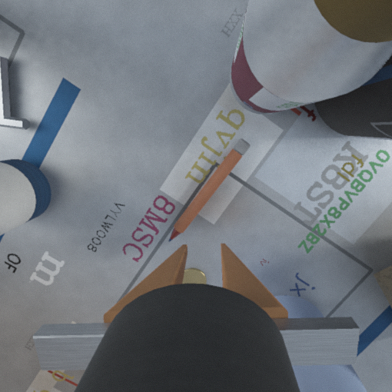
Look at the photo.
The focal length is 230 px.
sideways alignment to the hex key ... 12.9 centimetres left
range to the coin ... 17.7 centimetres
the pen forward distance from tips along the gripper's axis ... 1.4 centimetres
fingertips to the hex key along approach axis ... 1.8 centimetres
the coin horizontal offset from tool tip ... 0.9 centimetres left
